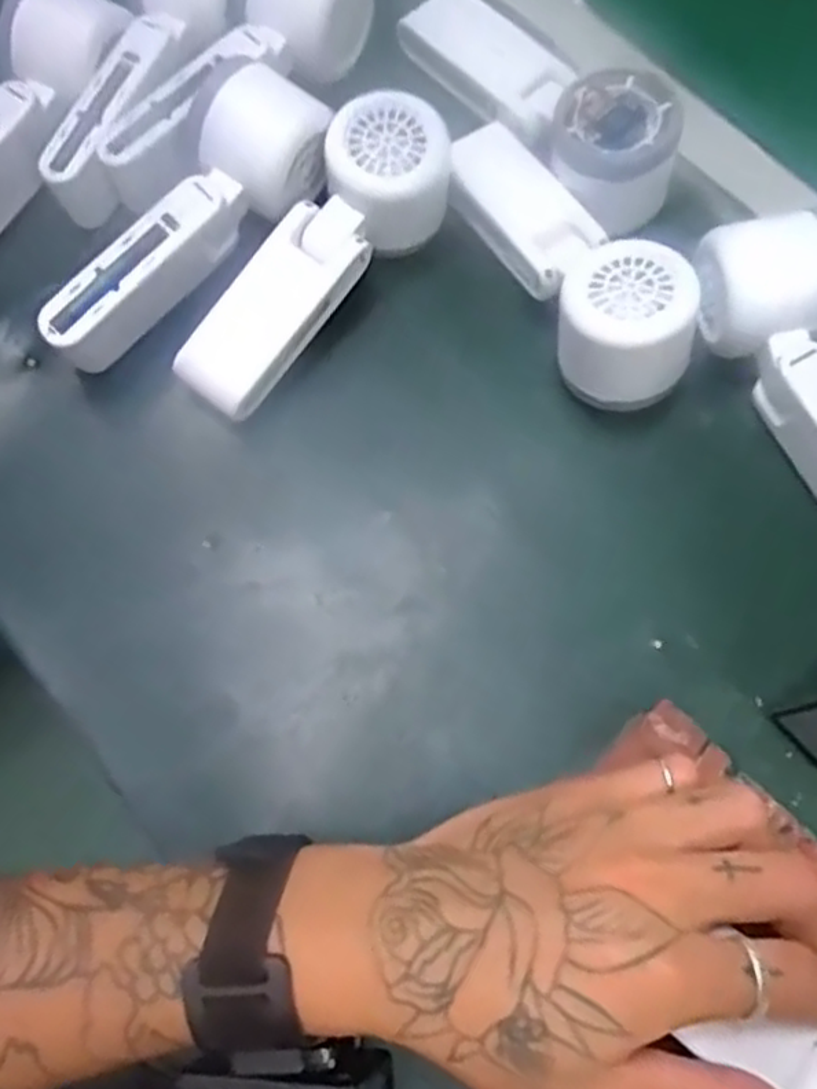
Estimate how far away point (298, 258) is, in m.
0.376
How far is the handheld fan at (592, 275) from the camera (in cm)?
39.8
